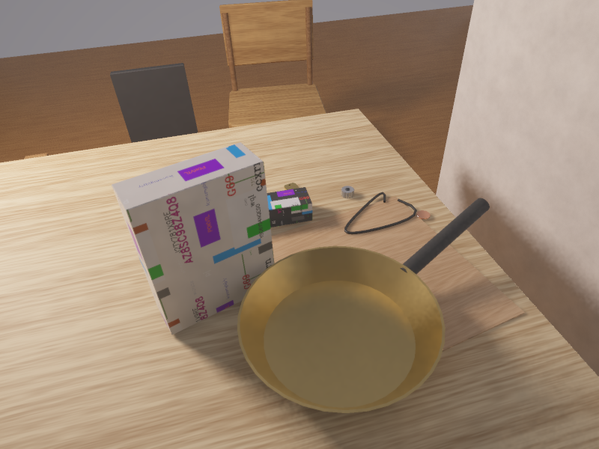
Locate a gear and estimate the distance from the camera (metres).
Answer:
(347, 191), 0.760 metres

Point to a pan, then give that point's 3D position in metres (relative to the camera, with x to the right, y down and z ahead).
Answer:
(347,324), at (0.060, 0.127, 0.544)

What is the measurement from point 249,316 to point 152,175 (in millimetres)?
202

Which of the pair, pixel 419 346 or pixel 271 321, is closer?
pixel 419 346

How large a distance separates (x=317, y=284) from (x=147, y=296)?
23.9 centimetres

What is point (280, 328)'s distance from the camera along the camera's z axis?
54.4cm

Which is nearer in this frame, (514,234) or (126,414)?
(126,414)

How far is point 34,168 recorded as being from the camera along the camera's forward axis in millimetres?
892

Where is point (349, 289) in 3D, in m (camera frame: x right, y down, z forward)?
(0.068, 0.089, 0.590)

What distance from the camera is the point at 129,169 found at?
2.863 feet

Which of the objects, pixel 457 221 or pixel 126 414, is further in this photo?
pixel 457 221

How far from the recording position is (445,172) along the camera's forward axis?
4.057 ft

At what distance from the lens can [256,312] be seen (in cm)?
54.0

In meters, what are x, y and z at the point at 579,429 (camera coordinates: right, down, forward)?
(0.286, 0.209, 0.439)

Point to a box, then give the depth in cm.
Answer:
[200, 231], 48.4 cm

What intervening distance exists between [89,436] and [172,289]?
17.3 cm

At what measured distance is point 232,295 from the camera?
0.569 meters

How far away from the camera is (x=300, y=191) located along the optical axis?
724mm

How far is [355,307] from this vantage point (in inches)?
22.21

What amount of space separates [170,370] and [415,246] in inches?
15.31
